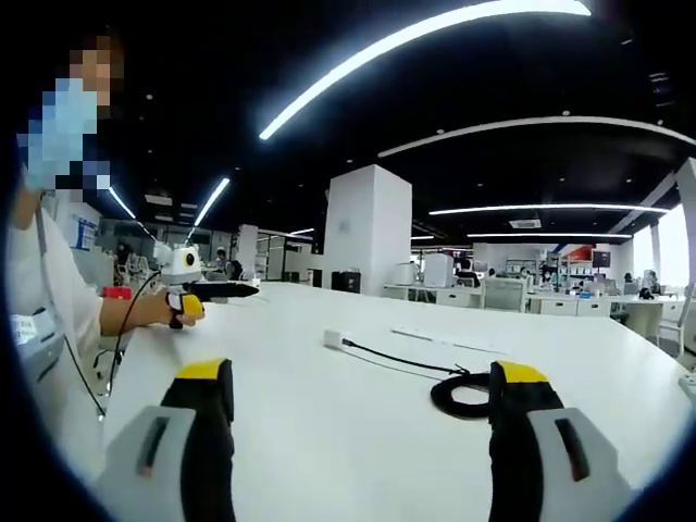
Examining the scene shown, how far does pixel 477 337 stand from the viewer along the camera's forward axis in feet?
1.613

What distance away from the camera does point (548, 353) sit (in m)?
0.322

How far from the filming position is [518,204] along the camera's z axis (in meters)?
4.099

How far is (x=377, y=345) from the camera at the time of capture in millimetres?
447

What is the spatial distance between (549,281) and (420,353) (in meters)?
5.713

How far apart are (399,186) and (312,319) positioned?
3.532 meters

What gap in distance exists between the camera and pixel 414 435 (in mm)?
162

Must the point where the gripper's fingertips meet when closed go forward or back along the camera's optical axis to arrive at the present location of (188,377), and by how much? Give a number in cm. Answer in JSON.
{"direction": "back", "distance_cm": 6.5}

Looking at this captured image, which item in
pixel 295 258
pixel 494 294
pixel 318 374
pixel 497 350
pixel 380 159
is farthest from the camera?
pixel 295 258

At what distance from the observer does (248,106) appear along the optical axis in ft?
6.772

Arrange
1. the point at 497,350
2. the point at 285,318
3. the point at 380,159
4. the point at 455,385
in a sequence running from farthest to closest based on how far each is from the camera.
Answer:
the point at 380,159 > the point at 285,318 > the point at 497,350 > the point at 455,385

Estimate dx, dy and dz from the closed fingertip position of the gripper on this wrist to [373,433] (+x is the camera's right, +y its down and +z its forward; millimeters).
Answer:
(0, 97, 40)

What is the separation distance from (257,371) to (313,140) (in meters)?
3.352

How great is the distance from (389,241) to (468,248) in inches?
119.08

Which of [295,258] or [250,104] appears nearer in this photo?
[250,104]

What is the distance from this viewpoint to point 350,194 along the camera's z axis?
3.632 metres

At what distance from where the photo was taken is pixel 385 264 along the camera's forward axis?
3.429 meters

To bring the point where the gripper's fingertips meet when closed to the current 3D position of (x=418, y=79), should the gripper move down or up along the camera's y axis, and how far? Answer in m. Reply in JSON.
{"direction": "up", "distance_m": 1.945}

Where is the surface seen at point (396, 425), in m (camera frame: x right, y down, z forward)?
(0.033, 0.154, 0.180)

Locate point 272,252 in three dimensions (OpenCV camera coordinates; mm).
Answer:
(-2310, -321, 5648)

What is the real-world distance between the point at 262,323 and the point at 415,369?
395 millimetres

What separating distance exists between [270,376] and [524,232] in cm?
663.4

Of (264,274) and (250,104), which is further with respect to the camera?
(264,274)

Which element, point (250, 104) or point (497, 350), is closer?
point (497, 350)

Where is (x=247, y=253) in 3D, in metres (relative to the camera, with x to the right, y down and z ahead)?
(-3.020, -0.299, 5.555)

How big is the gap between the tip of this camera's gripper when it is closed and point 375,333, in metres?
0.432

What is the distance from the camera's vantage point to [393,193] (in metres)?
3.615
